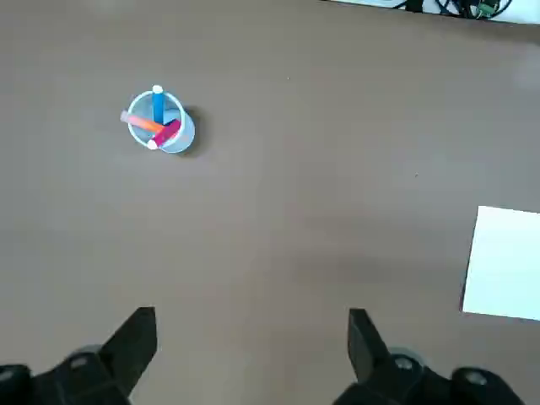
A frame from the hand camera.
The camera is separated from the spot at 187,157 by 24.1 in.
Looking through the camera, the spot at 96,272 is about 24.7 in away.
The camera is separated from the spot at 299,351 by 25.3 in.
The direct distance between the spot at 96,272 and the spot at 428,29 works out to 30.5 in.
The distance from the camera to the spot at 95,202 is 24.3 in.
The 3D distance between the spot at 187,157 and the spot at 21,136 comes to 12.3 in.
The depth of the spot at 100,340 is 25.0 in.
